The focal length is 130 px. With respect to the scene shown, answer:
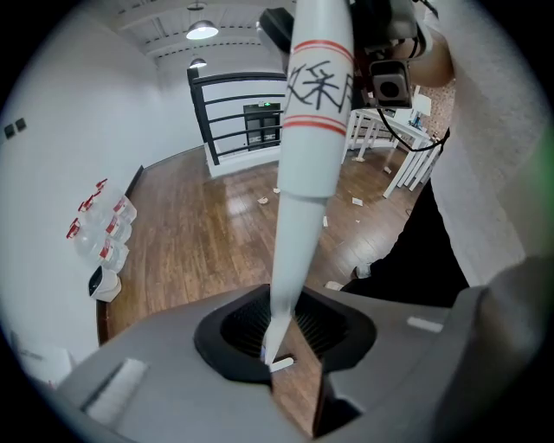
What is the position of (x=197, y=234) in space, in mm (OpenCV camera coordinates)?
(-615, 114, 874)

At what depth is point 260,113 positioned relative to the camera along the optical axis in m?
1.160

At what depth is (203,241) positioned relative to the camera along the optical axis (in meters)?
0.838

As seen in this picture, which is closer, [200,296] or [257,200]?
[200,296]

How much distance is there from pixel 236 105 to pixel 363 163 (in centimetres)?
583.1

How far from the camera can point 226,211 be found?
1018 mm

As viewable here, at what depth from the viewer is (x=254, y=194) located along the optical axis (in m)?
1.161

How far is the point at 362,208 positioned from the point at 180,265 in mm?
1516

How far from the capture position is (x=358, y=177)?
56.65 inches

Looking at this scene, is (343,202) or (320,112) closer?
(320,112)

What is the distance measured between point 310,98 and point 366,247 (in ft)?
3.359

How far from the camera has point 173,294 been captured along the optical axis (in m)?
0.595

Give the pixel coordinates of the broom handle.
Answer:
(312,130)

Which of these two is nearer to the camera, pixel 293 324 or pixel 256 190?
pixel 293 324

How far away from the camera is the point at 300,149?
2.71 inches

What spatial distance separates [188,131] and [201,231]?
3.987m

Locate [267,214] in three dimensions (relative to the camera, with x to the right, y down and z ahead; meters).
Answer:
(-0.100, -0.036, 1.012)

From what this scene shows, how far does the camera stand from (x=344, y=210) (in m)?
1.069
